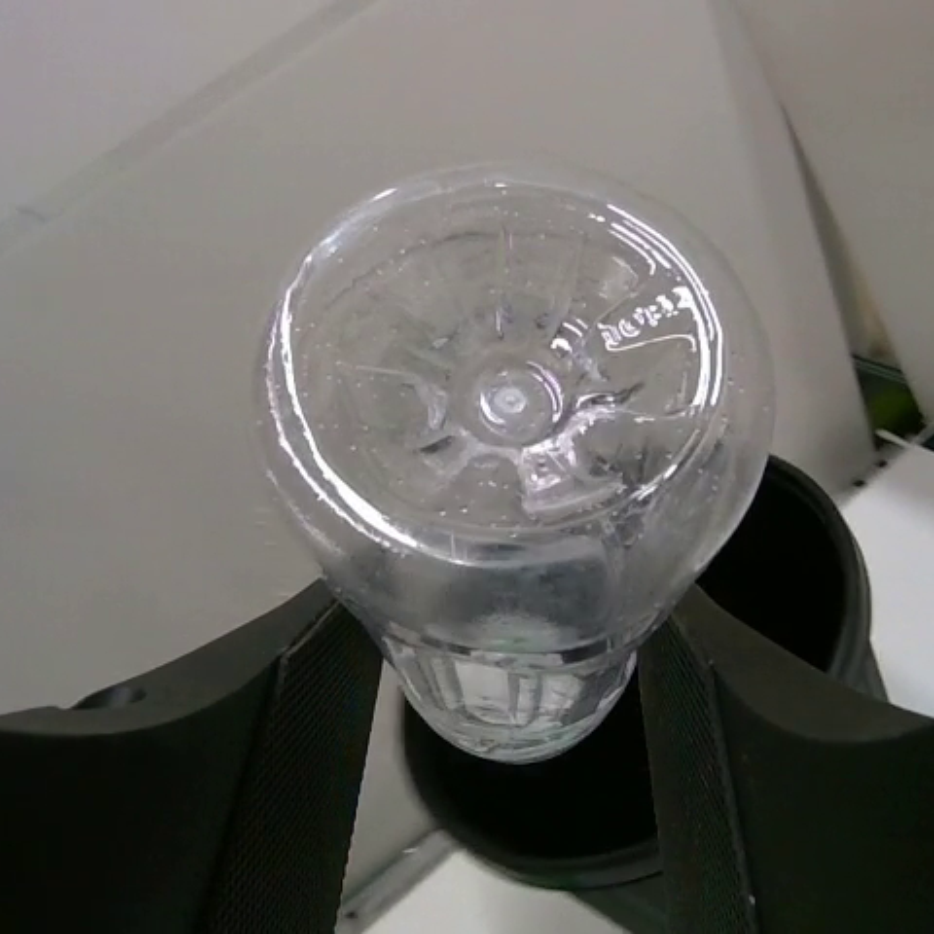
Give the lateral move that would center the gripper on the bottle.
right by 0.2 cm
